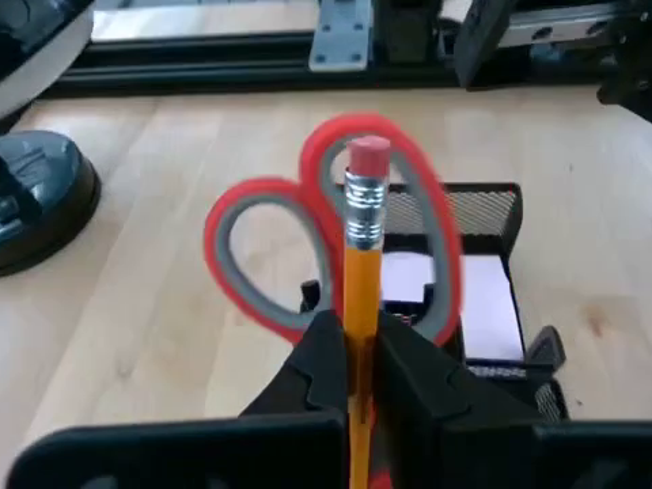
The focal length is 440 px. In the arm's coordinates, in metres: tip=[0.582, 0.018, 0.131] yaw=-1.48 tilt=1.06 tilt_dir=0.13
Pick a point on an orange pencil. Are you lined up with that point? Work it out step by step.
Orange pencil: at (366, 177)
Going straight down, the gripper lands at: (358, 325)
Gap right in the picture ≈ 0.001 m
Gap up in the picture ≈ 0.004 m
Picture right, in the arm's axes = (cos(yaw), sin(yaw)) = (cos(-1.48), sin(-1.48)) = (0.091, -0.996)
Picture up, in the arm's axes = (-sin(yaw), cos(yaw)) = (0.996, 0.091)
Move = gap right * picture right + gap up * picture up = 0.001 * (0.091, -0.996) + 0.004 * (0.996, 0.091) = (0.004, -0.001) m
Target = tip + move = (0.582, 0.018) + (0.004, -0.001) = (0.586, 0.017) m
Distance to move = sqrt(0.004^2 + (-0.001)^2) = 0.004 m
Lined up (within 0.02 m)? 0.004 < 0.02, so yes
